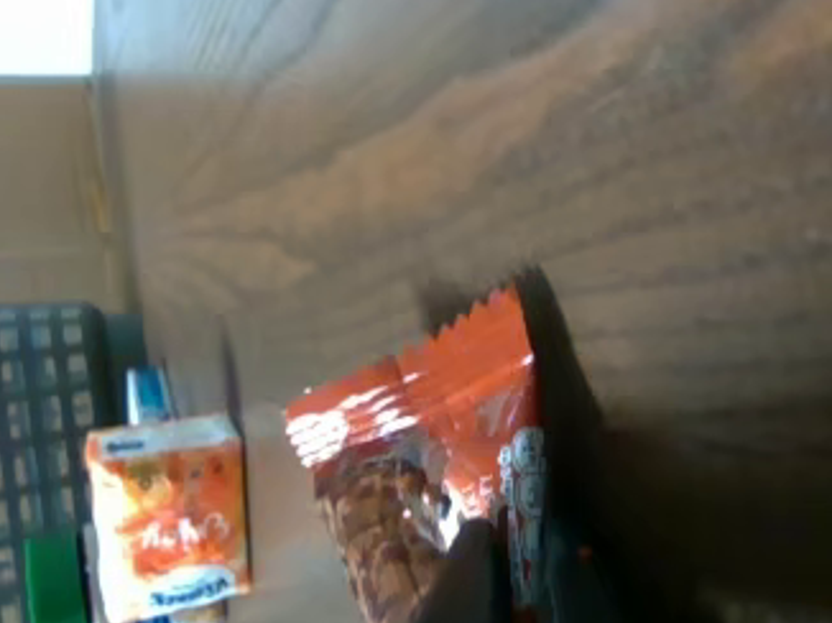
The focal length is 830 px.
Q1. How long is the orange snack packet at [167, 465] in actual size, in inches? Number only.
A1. 2.8

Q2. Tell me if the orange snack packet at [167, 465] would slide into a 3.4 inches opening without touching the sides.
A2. yes

